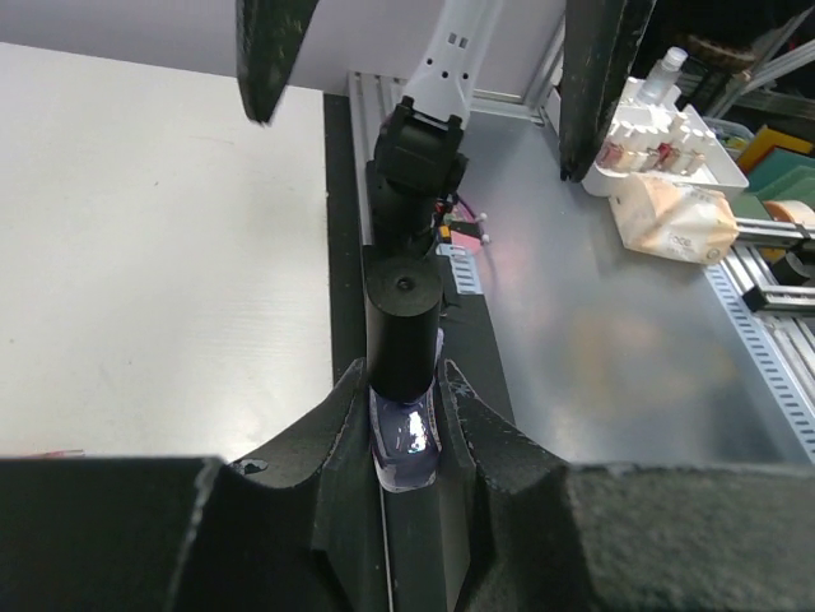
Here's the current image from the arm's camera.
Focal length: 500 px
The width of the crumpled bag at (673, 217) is 9 cm.
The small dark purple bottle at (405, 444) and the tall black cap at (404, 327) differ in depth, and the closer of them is the tall black cap.
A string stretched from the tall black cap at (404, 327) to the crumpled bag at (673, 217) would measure 64 cm.
